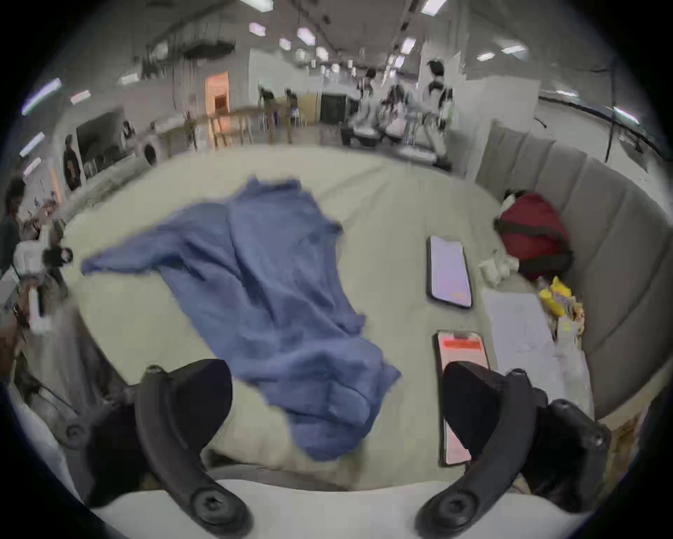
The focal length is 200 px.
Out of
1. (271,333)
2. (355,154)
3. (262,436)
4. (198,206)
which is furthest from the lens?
(355,154)

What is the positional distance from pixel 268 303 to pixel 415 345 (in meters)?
0.19

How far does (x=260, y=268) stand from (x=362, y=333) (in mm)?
161

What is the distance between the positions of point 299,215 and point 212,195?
29.6 centimetres

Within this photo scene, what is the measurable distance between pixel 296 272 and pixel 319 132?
6.02 meters

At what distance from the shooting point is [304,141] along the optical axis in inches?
143.10

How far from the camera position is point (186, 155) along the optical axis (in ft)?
3.27

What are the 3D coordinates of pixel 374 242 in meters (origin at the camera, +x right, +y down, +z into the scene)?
(0.070, -0.050, 0.356)

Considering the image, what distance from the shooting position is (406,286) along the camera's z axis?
0.29m

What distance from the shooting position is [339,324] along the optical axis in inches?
9.05

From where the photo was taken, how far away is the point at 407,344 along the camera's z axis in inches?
8.78

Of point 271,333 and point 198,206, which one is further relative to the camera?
point 198,206

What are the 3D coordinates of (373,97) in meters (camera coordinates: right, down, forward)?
(0.645, -3.010, 2.581)

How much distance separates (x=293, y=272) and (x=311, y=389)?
0.16 meters

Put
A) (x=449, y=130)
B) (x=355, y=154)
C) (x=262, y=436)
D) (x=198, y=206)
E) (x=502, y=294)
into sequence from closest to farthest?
1. (x=262, y=436)
2. (x=502, y=294)
3. (x=198, y=206)
4. (x=355, y=154)
5. (x=449, y=130)

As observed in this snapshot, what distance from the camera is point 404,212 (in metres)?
0.45

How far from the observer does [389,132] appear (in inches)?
146.60

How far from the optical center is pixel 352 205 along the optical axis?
1.480 feet

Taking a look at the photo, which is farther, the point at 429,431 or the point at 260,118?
the point at 260,118

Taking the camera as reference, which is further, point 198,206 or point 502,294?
point 198,206

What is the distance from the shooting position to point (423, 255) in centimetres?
34.3

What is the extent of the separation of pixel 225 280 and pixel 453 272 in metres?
0.36

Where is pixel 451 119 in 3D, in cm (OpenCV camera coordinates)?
(183.0, -238.1, 220.3)
